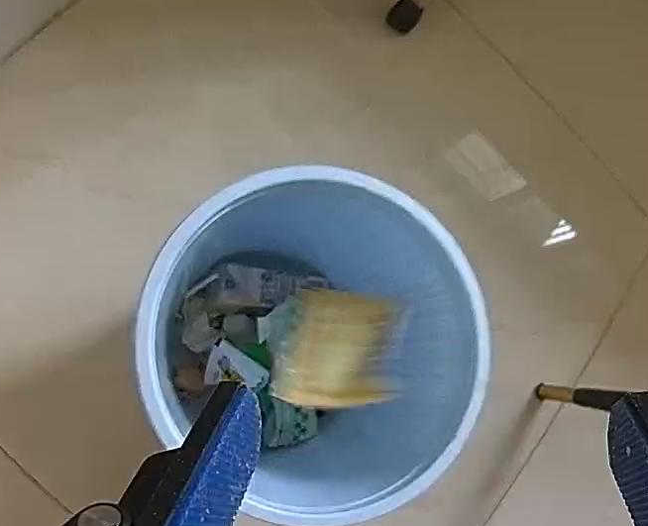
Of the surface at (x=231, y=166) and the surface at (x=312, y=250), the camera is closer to the surface at (x=312, y=250).
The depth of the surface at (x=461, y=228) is 719 mm.
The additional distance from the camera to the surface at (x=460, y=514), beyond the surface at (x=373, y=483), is 248 mm.
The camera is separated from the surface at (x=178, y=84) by 692 mm.
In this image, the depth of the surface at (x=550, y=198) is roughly 756 mm.
